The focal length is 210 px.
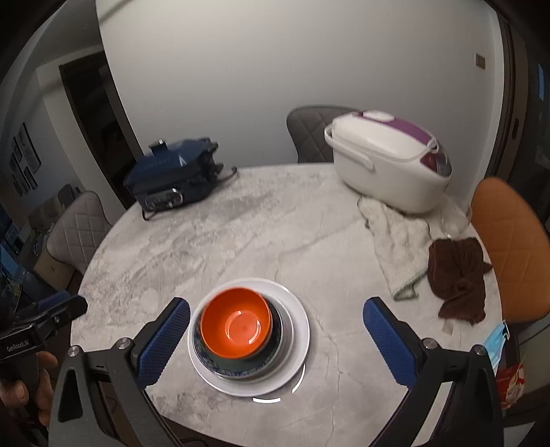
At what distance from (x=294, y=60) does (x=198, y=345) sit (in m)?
1.05

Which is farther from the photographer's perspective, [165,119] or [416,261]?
[165,119]

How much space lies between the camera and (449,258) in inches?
12.32

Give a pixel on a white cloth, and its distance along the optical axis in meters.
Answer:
[395, 248], 0.386 meters

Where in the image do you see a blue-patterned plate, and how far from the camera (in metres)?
(234, 371), 0.246 metres

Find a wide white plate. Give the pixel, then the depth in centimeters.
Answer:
[299, 330], 31.9 centimeters

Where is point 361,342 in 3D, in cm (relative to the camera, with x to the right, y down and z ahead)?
(13.9, 17.2, 29.5)

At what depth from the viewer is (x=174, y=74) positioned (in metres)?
0.74

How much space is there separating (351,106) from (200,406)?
116.0cm

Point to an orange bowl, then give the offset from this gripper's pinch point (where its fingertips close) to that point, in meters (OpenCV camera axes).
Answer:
[236, 324], offset (-0.062, 0.097, 0.171)

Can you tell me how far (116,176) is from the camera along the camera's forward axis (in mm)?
2091

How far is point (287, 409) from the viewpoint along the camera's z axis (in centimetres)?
24.1

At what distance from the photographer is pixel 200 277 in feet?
1.45

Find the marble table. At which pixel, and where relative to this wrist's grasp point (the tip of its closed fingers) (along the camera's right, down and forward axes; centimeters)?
[261, 234], offset (-3.6, -4.4, 37.3)

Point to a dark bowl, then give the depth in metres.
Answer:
(275, 330), 0.274 metres

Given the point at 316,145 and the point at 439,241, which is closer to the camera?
the point at 439,241

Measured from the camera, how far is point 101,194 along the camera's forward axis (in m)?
1.73

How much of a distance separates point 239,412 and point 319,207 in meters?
0.49

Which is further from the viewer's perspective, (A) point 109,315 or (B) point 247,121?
(B) point 247,121

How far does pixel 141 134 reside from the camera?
41.18 inches

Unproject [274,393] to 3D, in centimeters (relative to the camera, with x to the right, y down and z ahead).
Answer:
(-0.3, 24.4, 26.2)

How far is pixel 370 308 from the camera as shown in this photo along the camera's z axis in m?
0.10

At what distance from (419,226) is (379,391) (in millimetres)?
345
